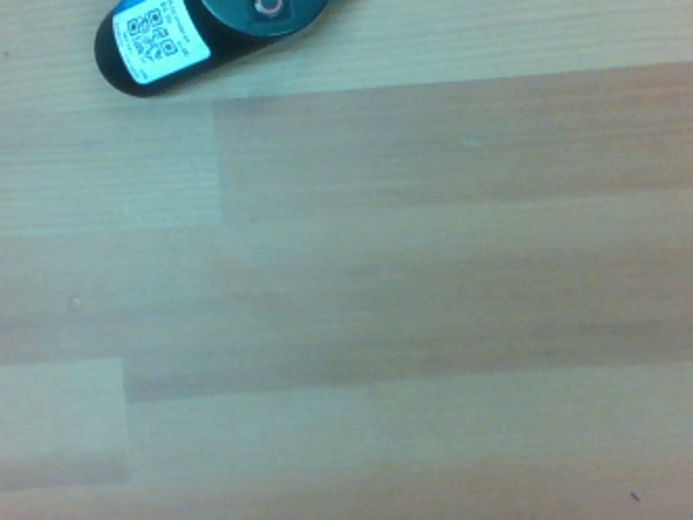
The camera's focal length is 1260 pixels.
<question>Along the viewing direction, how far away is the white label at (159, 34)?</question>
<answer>0.406 m</answer>
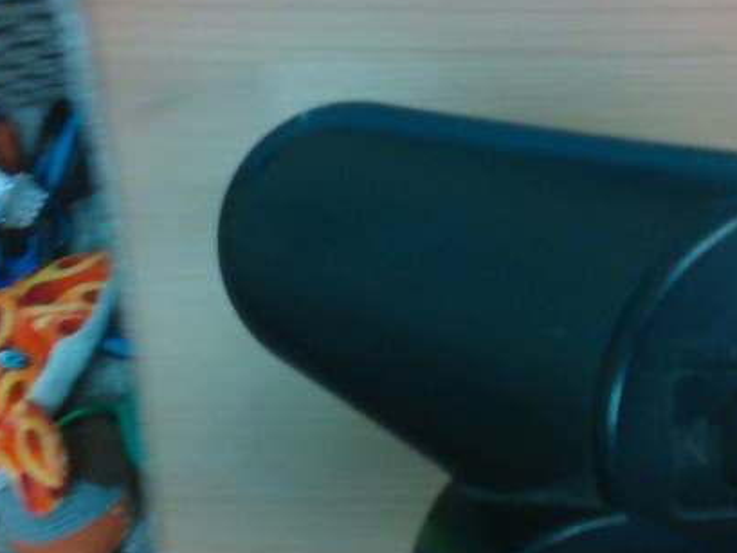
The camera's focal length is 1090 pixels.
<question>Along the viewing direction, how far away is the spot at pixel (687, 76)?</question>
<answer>0.212 m</answer>
